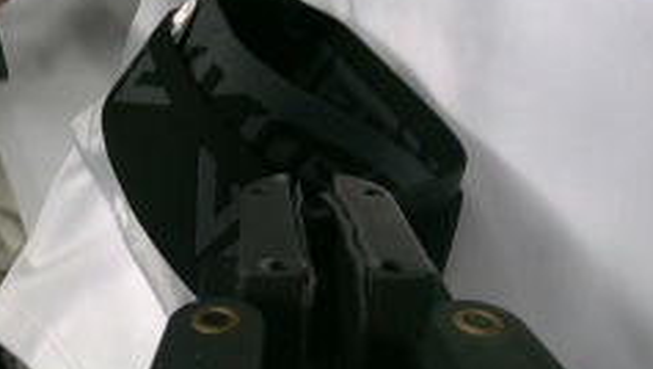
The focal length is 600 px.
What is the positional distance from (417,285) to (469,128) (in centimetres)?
9.6

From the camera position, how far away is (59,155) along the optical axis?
0.815 feet

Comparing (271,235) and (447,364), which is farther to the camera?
(271,235)

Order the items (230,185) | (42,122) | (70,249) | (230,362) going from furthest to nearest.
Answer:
(42,122) > (70,249) > (230,185) > (230,362)

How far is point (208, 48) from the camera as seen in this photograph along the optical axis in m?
0.151

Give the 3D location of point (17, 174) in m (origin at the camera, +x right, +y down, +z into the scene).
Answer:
(-0.140, -0.004, 0.256)

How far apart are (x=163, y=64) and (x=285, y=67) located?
0.041 meters

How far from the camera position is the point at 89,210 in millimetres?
218

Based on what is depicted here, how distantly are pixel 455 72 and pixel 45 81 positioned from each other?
0.198 metres

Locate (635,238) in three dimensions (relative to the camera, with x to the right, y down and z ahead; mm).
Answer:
(66, 12, 138)

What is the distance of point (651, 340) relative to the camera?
0.129 m

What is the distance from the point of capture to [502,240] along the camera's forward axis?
0.491 feet

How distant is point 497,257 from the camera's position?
14.9 cm

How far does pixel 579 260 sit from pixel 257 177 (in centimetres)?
7.4

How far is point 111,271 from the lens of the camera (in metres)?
0.202

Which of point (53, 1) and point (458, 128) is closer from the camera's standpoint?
point (458, 128)

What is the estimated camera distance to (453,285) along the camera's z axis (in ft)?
0.492

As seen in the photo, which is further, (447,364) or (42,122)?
(42,122)

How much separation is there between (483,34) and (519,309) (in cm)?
7.9

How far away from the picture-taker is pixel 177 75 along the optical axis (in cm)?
14.2

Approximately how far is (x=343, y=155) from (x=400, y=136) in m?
0.024

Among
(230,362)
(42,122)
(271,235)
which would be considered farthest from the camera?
(42,122)

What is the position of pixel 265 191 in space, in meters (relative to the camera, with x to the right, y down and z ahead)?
(-0.011, 0.001, 0.105)
